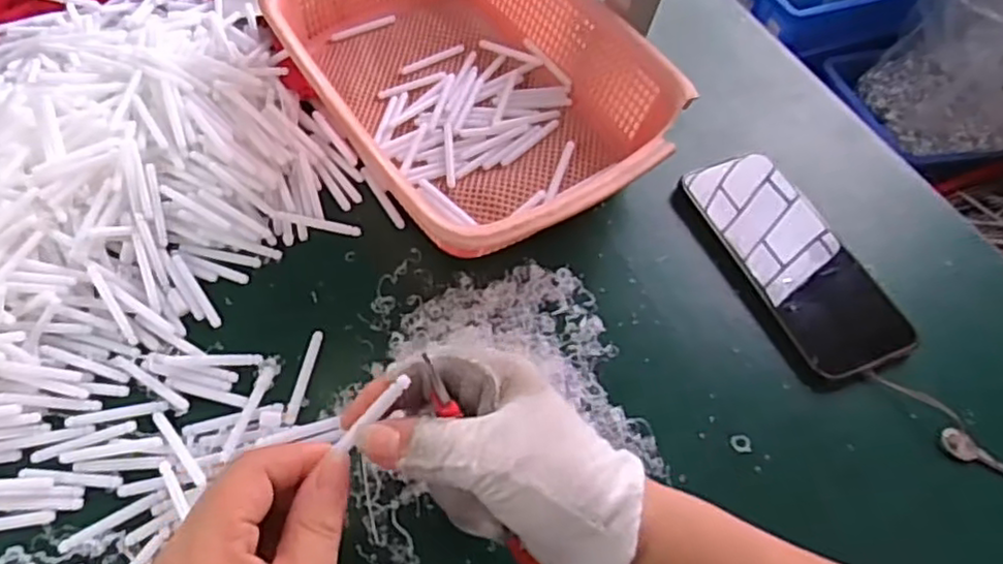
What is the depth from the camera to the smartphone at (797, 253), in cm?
46.4
